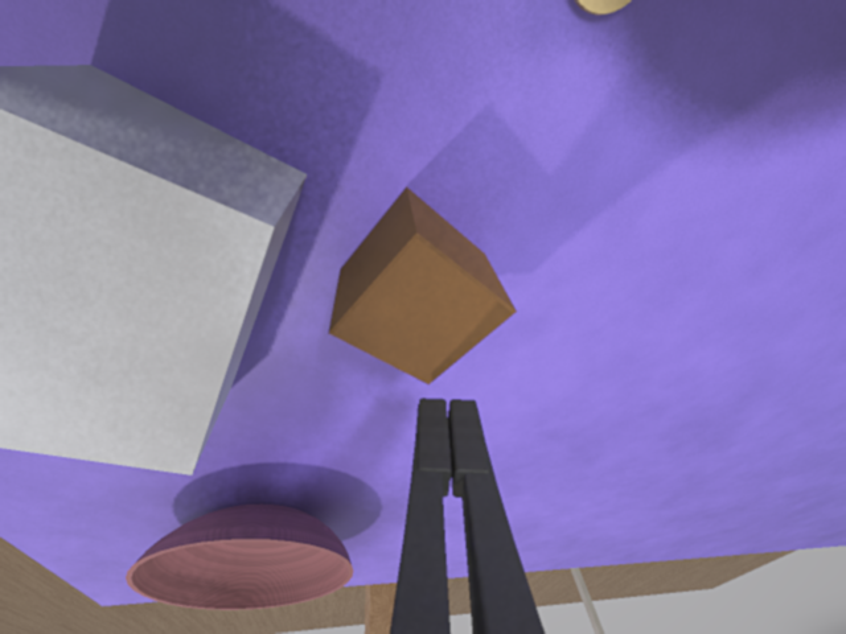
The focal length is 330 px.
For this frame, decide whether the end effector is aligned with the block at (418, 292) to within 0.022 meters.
no
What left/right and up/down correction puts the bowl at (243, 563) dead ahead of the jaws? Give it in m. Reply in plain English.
The gripper is lined up with the bowl at (243, 563) once it moves 0.154 meters left and 0.223 meters down.
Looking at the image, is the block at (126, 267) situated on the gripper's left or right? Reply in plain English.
The block at (126, 267) lies to the gripper's left.
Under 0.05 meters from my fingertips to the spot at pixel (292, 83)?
no
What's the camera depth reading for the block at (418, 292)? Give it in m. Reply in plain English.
The camera sees the block at (418, 292) at a depth of 0.092 meters.
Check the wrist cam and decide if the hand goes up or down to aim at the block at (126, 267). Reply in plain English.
As shown by the wrist cam, the gripper reaches the block at (126, 267) in aim by moving up.
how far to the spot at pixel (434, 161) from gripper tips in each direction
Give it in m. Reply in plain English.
The fingertips will meet the spot at pixel (434, 161) after a gripper-frame move of 0.005 meters left, 0.073 meters up and 0.038 meters forward.
